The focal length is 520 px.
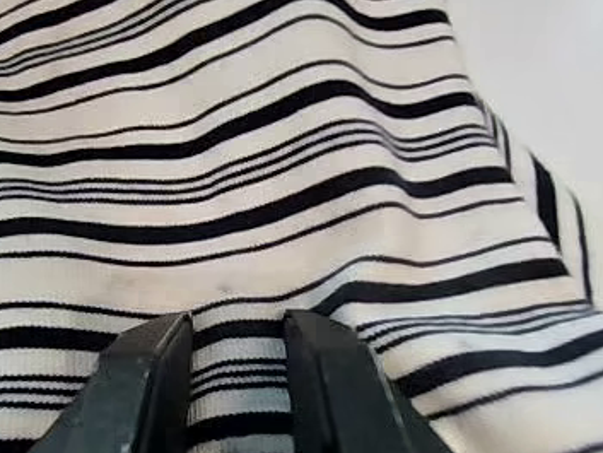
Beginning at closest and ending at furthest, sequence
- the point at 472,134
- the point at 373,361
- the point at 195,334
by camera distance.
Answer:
the point at 373,361 < the point at 195,334 < the point at 472,134

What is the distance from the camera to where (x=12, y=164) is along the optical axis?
118 mm

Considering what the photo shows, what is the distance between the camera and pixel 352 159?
118 millimetres

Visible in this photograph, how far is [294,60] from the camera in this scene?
130 millimetres

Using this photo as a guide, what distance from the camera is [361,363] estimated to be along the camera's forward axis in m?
0.07

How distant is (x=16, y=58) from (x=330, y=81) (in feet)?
0.27

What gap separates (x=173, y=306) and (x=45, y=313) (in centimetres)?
2.5

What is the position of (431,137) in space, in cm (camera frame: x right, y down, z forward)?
(3.0, -2.0, 13.0)

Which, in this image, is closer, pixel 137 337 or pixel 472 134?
pixel 137 337

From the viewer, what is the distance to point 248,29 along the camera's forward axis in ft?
0.45

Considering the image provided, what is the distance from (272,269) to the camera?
0.354 feet

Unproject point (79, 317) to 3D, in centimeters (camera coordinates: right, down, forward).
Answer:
(-4.5, 1.8, 9.9)

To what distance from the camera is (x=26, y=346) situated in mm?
93

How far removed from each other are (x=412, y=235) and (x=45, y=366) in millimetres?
78

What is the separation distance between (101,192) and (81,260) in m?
0.02

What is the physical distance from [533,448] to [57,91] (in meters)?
0.13

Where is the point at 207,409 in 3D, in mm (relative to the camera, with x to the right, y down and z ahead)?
(-17, 34, 91)

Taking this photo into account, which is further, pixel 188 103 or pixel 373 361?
pixel 188 103

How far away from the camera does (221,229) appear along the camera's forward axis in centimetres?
11.2

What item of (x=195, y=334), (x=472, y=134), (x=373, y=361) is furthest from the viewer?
(x=472, y=134)

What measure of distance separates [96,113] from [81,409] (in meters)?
0.09

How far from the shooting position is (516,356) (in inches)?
3.68

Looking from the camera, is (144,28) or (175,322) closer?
(175,322)
